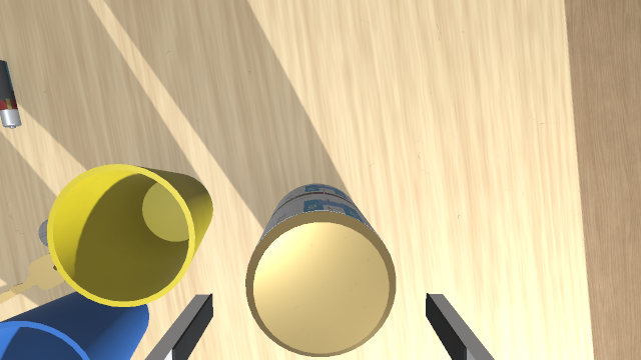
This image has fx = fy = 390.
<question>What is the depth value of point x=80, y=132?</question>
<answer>27.7 centimetres</answer>
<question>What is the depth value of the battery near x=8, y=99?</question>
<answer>26.5 centimetres</answer>
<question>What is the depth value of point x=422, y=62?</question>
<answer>27.9 centimetres</answer>
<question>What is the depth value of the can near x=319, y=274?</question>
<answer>16.7 centimetres</answer>
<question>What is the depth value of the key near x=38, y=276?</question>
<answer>28.3 centimetres</answer>
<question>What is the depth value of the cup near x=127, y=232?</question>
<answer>25.8 centimetres</answer>
